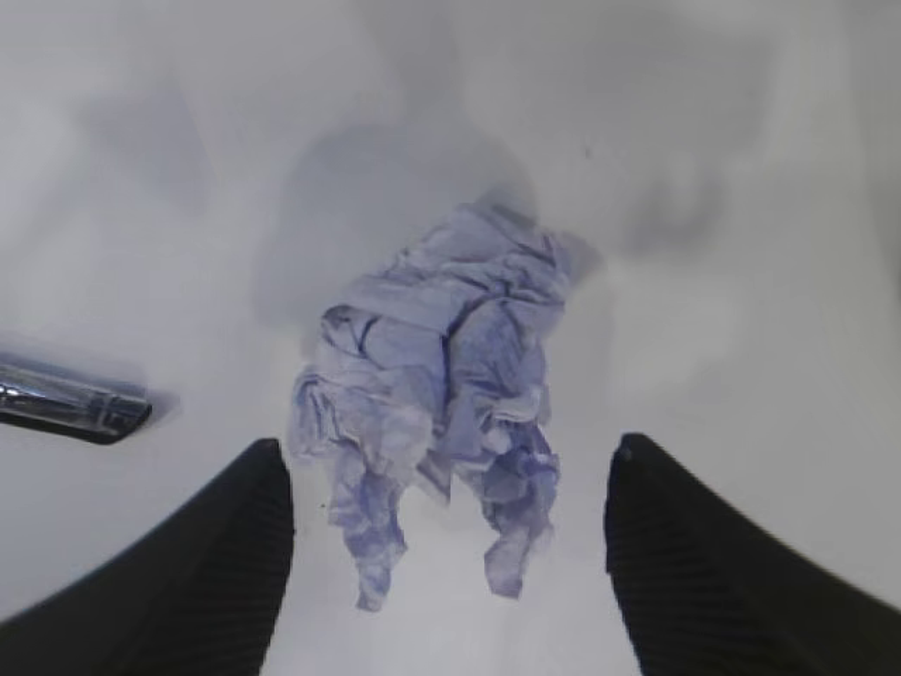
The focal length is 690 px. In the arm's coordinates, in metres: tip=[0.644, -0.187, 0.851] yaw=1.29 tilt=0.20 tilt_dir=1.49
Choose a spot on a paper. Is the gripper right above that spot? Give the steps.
Paper: pixel (438, 371)
Going straight down, the gripper lands at: (431, 419)
Offset right in the picture ≈ 0.002 m
Offset up in the picture ≈ 0.009 m
Picture right, in the arm's axes = (cos(yaw), sin(yaw)) = (cos(1.29), sin(1.29)) = (0.277, 0.961)
Picture up, in the arm's axes = (-sin(yaw), cos(yaw)) = (-0.961, 0.277)
Move = offset right × picture right + offset up × picture up = 0.002 × (0.277, 0.961) + 0.009 × (-0.961, 0.277) = (-0.008, 0.004) m
Goal = tip + move = (0.644, -0.187) + (-0.008, 0.004) = (0.636, -0.183) m
Distance to move = √((-0.008)² + 0.004²) = 0.009 m
Lined up (within 0.02 m)? 0.009 < 0.02, so yes
